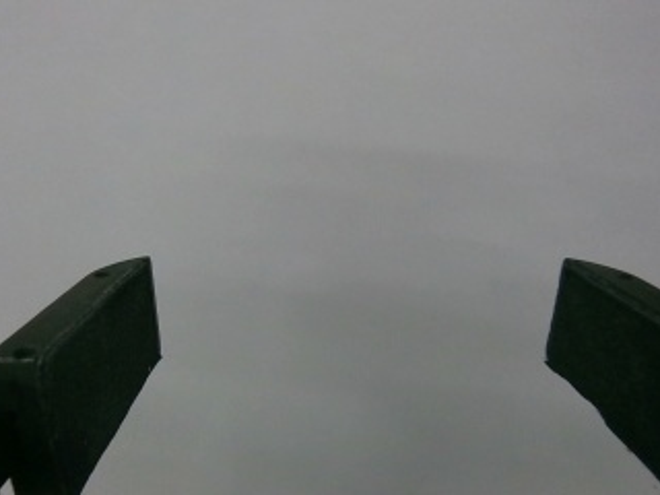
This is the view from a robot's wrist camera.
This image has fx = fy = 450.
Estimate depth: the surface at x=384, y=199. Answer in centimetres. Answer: 17.6 cm
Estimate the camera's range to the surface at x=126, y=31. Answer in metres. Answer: 0.232 m
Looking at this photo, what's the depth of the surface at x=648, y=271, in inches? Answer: 6.3 in
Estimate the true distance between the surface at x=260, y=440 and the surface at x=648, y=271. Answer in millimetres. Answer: 143 mm
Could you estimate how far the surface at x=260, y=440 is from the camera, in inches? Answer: 5.1 in
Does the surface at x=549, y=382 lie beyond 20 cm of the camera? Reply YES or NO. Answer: NO
